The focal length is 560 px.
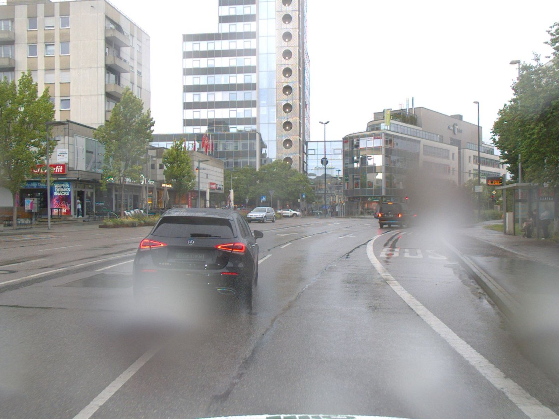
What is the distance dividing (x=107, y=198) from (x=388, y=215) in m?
27.1

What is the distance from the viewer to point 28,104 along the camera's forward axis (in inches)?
1344

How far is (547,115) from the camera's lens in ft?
63.3

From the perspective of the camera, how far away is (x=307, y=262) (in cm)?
1575

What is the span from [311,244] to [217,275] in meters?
16.0

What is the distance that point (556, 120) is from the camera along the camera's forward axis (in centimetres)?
1915

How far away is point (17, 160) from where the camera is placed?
1345 inches

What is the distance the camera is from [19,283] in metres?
10.5

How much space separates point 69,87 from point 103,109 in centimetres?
485

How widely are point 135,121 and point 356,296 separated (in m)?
42.7

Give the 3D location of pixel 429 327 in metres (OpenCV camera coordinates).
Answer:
(1.96, 1.47, 7.38)

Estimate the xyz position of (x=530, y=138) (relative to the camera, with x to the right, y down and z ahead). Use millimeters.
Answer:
(8585, -2305, 19273)

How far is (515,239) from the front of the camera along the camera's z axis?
2705cm

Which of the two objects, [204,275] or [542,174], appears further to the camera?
[542,174]

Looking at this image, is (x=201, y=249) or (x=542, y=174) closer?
(x=201, y=249)

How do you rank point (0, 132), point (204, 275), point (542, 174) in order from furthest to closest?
point (0, 132), point (542, 174), point (204, 275)

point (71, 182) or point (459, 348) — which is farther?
point (71, 182)

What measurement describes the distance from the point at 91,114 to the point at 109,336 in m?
61.4

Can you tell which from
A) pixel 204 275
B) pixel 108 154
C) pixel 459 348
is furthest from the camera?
pixel 108 154

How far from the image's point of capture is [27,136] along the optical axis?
3329 cm

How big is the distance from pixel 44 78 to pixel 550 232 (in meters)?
57.5

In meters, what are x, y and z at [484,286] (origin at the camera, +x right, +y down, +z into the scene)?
(4.13, 1.47, 11.36)

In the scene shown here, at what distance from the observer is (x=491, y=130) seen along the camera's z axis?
20703 millimetres
